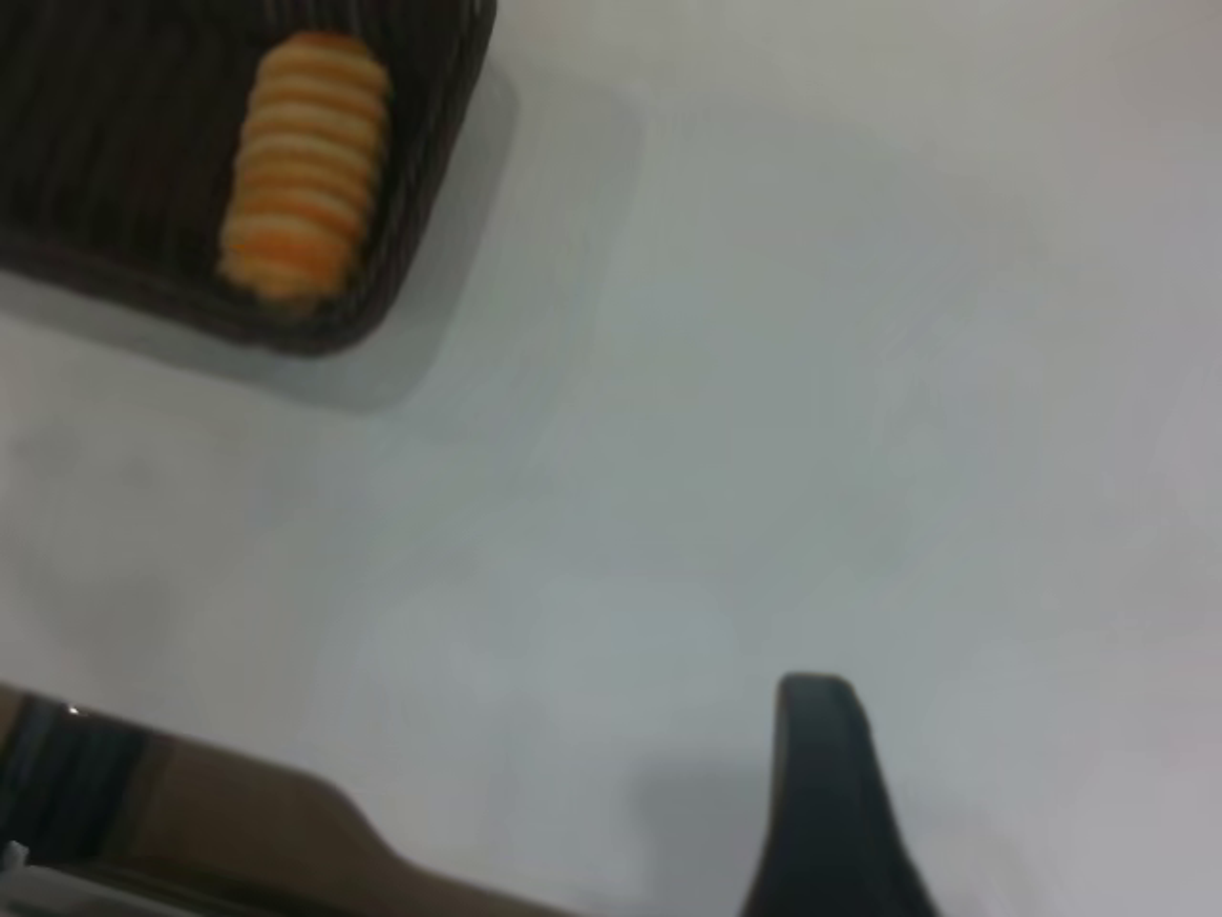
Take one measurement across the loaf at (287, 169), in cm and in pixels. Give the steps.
Actual size ≈ 6.5 cm
Edges: (234, 158), (378, 188)
Apparent size = √((378 − 234)² + (188 − 158)²) = 147 px
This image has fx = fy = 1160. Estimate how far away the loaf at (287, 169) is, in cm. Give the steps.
Distance from the camera = focal length × actual size / apparent size = 1160 × 6.5 / 147 = 51.3 cm
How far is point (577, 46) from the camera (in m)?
0.603
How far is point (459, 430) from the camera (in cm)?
55.5
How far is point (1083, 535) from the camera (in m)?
0.546
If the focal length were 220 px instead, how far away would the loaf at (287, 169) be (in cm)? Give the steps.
Distance from the camera = focal length × actual size / apparent size = 220 × 6.5 / 147 = 9.7 cm
